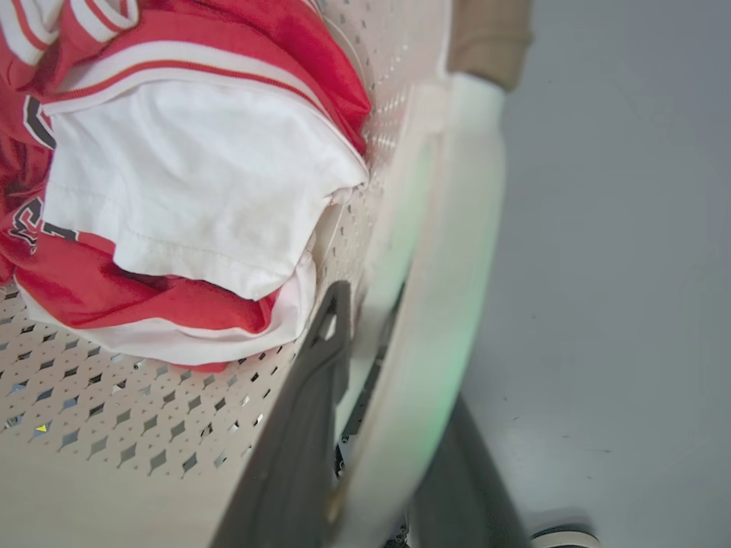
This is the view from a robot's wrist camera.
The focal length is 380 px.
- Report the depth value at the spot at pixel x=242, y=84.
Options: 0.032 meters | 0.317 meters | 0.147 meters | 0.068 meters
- 0.147 meters
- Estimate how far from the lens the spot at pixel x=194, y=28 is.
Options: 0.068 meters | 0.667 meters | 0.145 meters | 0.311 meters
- 0.145 meters
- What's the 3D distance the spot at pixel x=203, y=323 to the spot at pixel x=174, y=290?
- 0.022 meters
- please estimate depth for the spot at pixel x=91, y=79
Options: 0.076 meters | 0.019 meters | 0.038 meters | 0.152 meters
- 0.152 meters
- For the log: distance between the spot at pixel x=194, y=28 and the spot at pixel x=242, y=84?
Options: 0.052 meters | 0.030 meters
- 0.030 meters
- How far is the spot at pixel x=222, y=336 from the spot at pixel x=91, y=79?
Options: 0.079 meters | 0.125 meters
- 0.125 meters
